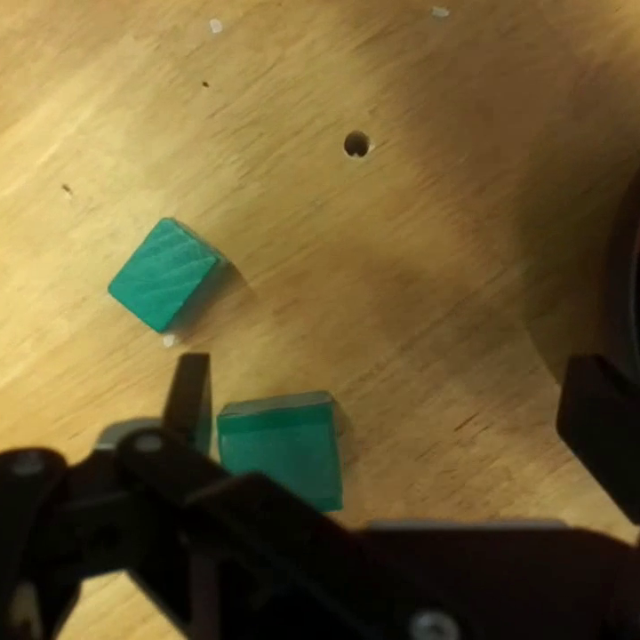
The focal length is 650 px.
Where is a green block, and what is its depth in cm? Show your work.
Pixel: (172, 265)
Opposite edges: (135, 314), (197, 236)
Apparent size = √((197 − 135)² + (314 − 236)²) = 100 px
Actual size ≈ 3.3 cm
Depth = focal length × actual size ÷ apparent size = 650 × 3.3 ÷ 100 = 21.4 cm
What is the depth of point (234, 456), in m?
0.22
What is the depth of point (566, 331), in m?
0.24
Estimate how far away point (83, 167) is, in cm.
25.1
